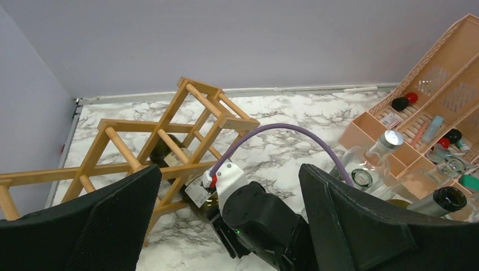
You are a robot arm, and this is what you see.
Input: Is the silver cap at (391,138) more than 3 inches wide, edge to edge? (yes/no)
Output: no
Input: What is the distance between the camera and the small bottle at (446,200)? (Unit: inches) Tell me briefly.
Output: Roughly 11.3 inches from the viewpoint.
